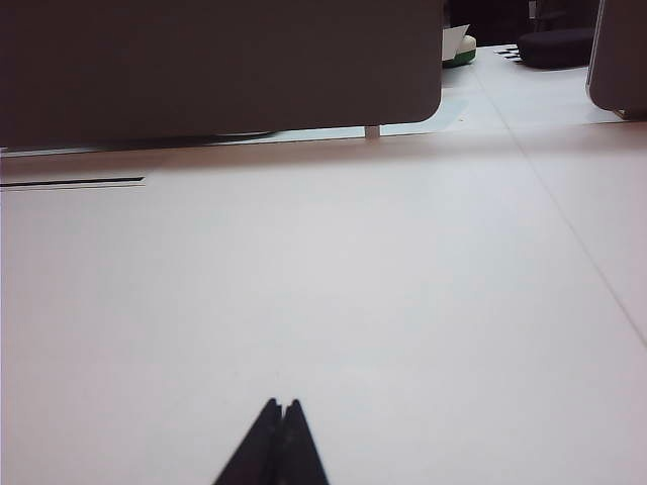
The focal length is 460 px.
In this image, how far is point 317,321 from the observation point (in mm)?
352

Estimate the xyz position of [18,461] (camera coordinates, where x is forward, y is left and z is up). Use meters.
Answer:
(0.269, 0.183, -0.130)

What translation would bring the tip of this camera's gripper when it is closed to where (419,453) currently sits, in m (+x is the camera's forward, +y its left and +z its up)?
(0.155, -0.058, -0.078)

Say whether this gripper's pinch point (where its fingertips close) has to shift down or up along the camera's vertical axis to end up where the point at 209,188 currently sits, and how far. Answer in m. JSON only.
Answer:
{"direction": "up", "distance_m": 0.106}

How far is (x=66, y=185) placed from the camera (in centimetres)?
66.8

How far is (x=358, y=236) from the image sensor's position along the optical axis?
459 mm

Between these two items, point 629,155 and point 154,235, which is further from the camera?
point 629,155

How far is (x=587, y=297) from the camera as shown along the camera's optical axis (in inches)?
13.71

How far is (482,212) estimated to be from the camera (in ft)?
1.57

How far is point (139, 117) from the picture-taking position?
731mm

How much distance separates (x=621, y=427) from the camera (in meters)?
0.25

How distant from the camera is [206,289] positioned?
40.5 cm

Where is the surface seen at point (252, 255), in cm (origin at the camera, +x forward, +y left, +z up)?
(44.7, 7.5, -1.4)

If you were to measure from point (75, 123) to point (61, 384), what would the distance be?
56.4cm

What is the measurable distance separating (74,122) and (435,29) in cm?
57.7

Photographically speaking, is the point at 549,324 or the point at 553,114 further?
the point at 553,114

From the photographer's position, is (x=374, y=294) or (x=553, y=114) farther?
(x=553, y=114)

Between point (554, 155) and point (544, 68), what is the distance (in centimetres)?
52.5

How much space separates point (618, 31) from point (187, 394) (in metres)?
0.67

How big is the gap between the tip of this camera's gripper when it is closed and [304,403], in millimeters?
202

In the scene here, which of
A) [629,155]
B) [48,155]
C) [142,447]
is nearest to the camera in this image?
[142,447]

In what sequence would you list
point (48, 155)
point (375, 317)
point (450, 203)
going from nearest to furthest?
point (375, 317), point (450, 203), point (48, 155)

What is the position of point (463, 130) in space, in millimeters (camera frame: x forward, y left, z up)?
(704, -205, 168)

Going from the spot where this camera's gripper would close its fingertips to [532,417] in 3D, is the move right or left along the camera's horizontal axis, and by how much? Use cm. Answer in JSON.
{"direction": "right", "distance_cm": 12.4}

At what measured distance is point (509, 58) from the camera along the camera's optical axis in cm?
114.7

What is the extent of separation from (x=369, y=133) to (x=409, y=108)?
0.08 meters

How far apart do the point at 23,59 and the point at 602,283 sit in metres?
0.81
